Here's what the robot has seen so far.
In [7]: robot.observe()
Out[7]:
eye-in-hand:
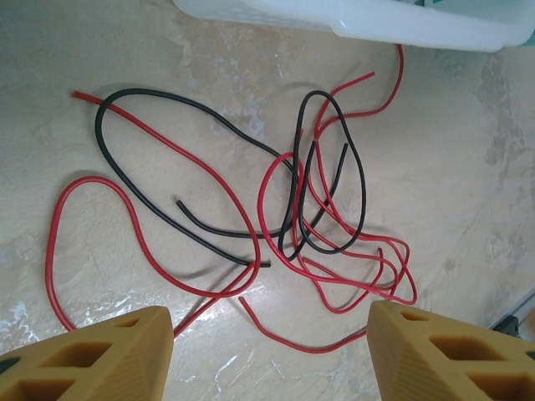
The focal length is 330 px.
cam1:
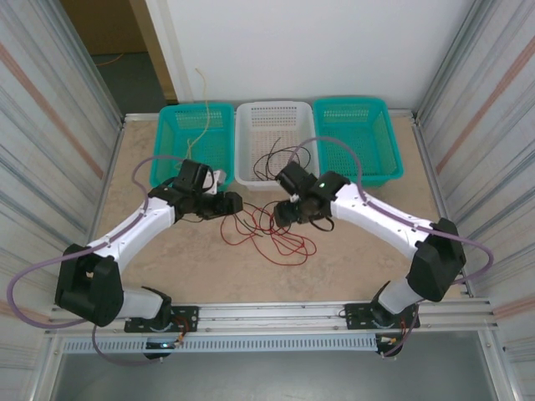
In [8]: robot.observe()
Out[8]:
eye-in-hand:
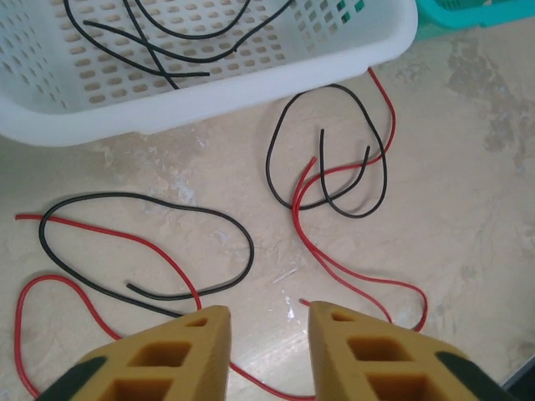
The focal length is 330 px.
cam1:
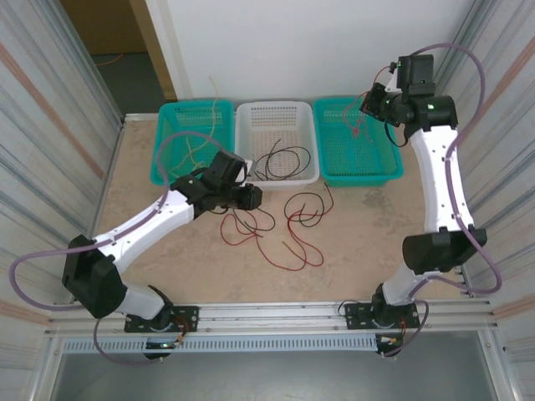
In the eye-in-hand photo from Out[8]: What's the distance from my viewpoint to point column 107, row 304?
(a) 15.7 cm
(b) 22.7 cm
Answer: b
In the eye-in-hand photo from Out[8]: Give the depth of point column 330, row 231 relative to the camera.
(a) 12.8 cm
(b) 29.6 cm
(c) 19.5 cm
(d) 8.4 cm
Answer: b
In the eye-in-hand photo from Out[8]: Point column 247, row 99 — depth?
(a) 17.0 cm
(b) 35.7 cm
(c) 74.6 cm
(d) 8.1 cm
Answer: a
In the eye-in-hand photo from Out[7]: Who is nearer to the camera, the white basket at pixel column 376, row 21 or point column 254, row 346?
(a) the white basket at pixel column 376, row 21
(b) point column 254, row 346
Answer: a
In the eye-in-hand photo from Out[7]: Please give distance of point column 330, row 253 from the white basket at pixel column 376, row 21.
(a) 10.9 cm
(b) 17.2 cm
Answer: b
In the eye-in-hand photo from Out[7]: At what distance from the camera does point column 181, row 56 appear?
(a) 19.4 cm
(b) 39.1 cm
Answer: a
